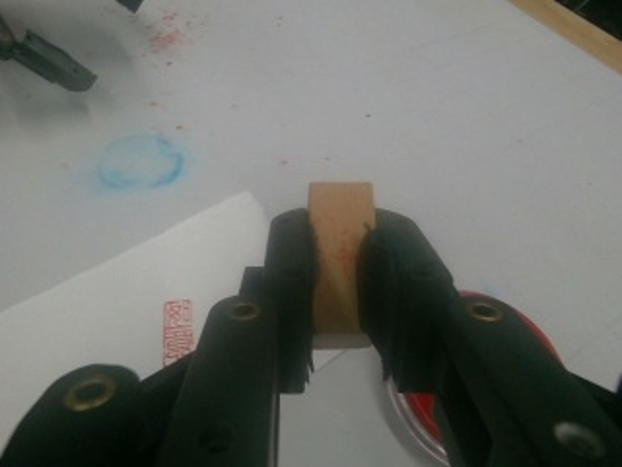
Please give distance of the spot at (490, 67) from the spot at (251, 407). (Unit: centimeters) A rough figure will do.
Just about 37 cm.
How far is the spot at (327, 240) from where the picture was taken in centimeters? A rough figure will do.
Roughly 10 cm from the viewpoint.
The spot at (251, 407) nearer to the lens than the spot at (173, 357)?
yep
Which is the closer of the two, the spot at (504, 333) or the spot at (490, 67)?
The closer one is the spot at (504, 333).
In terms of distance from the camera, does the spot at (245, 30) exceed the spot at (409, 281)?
yep
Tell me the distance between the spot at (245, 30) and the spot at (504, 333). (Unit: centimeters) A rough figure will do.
It comes to 34 cm.
